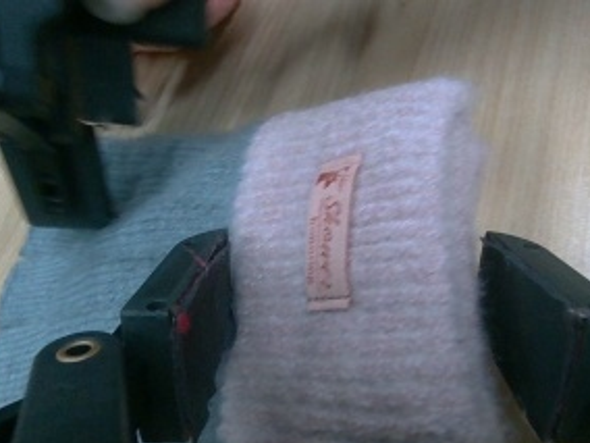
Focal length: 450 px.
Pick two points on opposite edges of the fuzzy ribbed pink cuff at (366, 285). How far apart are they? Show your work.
Physical span ≈ 4.7 cm
Endpoints: (235, 296), (475, 276)
Span in pixels = √((475 - 235)² + (296 - 276)²) = 241 px
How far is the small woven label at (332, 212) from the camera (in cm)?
9.2
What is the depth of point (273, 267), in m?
0.089
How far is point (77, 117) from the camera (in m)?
0.113
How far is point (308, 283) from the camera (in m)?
0.085
